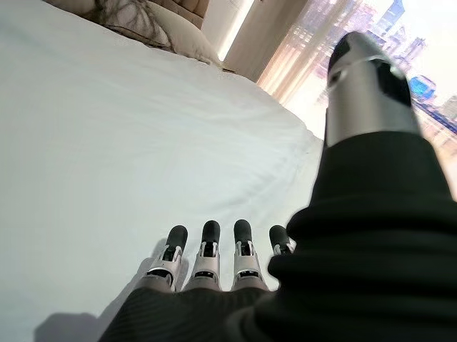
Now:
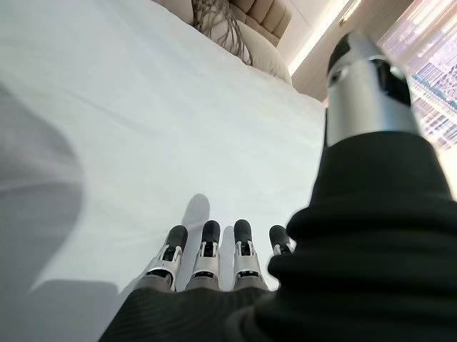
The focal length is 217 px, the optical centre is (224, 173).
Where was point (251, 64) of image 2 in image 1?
[171, 46]
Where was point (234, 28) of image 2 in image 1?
[144, 11]
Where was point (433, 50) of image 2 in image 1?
[346, 18]
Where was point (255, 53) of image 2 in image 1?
[173, 34]
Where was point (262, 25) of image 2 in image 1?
[181, 4]
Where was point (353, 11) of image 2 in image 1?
out of view
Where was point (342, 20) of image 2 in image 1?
out of view
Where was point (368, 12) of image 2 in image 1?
out of view
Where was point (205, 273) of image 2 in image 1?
on the gripper
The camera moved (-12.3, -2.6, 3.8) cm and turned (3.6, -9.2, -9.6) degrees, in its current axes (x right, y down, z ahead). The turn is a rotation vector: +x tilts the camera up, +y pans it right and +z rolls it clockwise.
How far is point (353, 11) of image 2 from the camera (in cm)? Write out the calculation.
Match in image 1: out of view, so can't triangulate
Depth by eye ≈ 207.1 cm
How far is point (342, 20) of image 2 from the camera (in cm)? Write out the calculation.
Match in image 1: out of view, so can't triangulate
Depth by eye ≈ 211.6 cm
